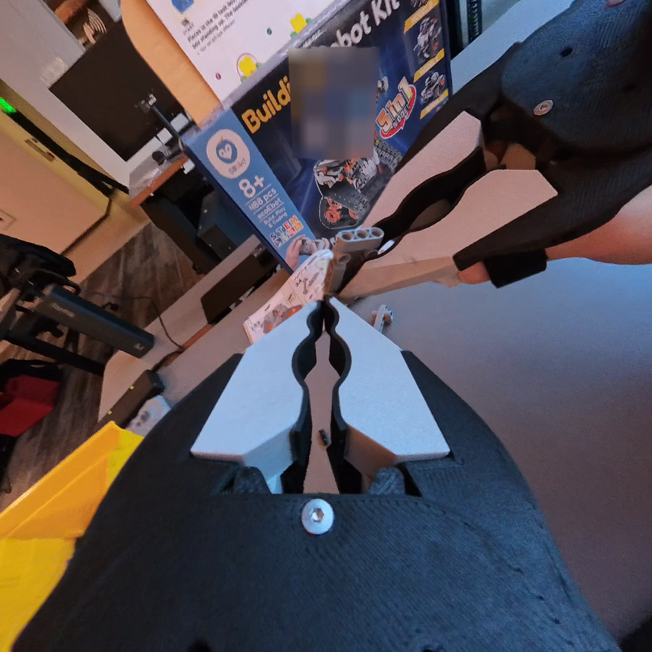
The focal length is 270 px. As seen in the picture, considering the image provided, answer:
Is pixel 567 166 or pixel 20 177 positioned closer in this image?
pixel 567 166

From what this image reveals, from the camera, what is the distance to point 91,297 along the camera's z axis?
10.927ft

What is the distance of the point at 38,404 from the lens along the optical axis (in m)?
2.129

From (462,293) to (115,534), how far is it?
12.56 inches

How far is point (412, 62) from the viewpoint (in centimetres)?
31.9

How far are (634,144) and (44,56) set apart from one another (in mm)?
4855

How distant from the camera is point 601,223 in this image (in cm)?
9.9

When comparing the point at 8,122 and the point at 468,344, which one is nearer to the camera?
the point at 468,344

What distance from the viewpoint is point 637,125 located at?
8.8 centimetres

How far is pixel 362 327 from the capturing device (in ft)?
0.358

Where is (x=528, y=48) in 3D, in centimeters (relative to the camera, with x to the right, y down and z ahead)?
(8.4, -11.5, 11.4)

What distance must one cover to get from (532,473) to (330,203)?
36.8 cm

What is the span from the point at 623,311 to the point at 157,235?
161.26 inches

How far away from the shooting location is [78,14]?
281.0cm

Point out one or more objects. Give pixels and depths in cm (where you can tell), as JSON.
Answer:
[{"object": "beam", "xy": [360, 235], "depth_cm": 13.6}, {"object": "blue toy kit box", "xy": [282, 197], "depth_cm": 35.4}, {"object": "open instruction booklet", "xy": [278, 314]}]

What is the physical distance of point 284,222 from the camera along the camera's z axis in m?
0.377

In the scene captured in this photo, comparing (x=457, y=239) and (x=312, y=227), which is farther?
(x=312, y=227)

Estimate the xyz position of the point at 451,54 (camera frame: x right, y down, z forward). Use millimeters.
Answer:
(900, -1944, 1956)
